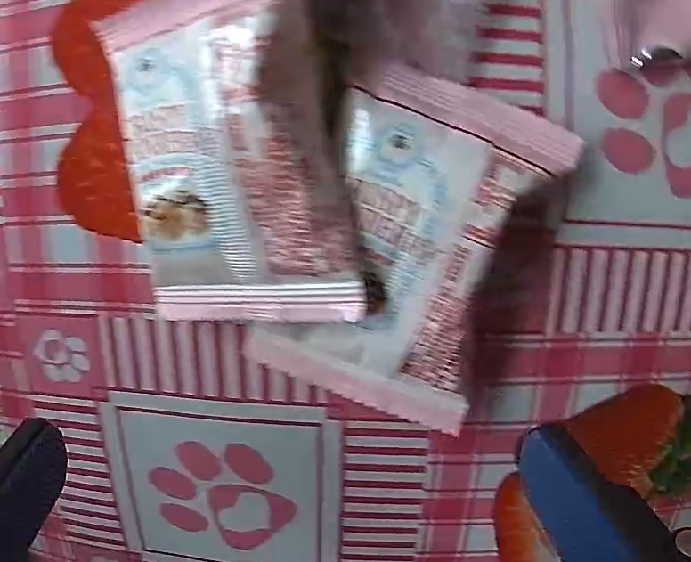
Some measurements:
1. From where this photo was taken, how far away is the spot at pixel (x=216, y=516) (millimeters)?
166 millimeters
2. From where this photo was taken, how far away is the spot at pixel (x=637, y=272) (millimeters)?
138 millimeters
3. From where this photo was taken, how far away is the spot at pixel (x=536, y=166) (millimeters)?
120 millimeters
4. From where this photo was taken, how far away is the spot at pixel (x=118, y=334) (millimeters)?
148 millimeters
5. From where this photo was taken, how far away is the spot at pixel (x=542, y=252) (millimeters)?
137 millimeters
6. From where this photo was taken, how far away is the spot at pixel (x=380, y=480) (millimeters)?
159 millimeters
